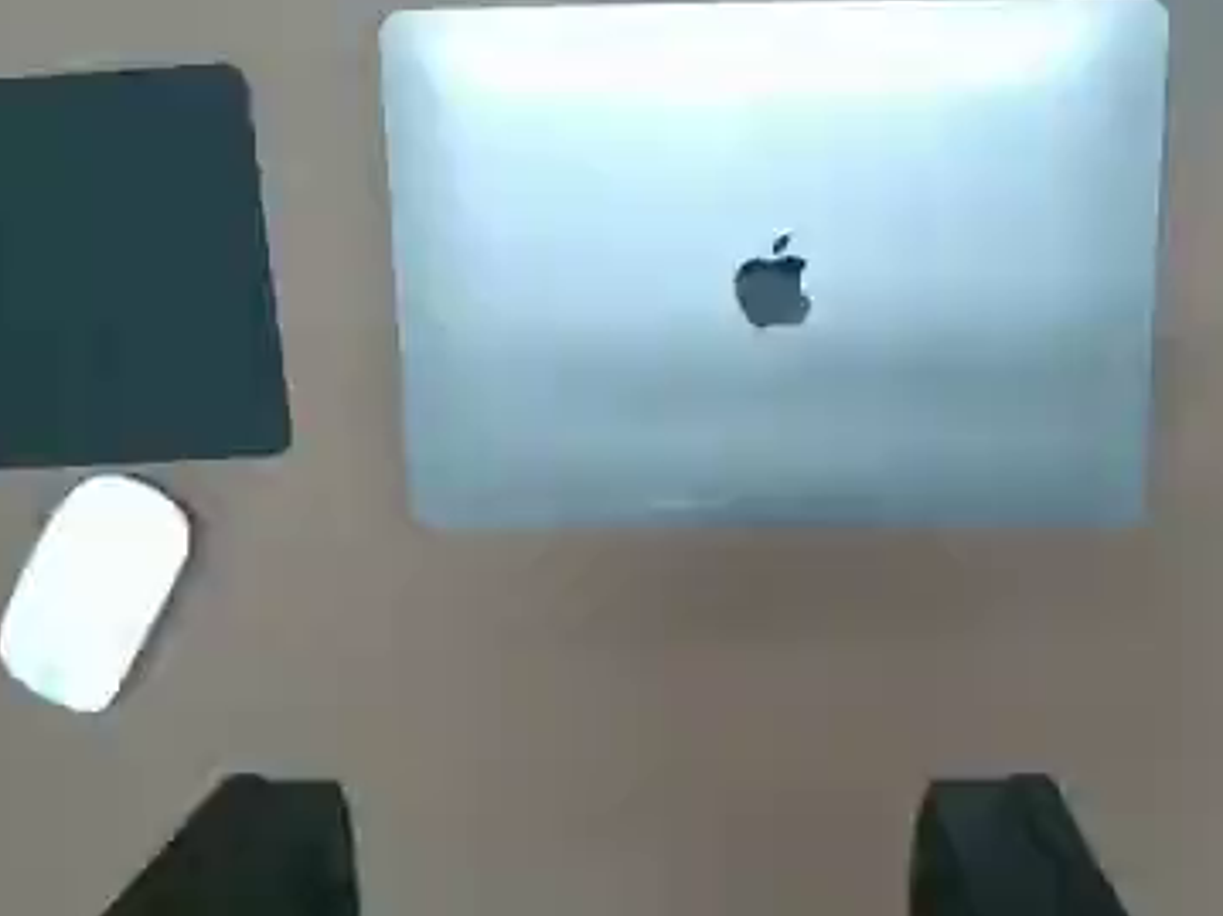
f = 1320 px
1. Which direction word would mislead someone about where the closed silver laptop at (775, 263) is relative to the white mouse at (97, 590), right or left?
Left.
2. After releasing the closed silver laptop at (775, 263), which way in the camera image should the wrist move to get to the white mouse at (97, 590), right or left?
Left.
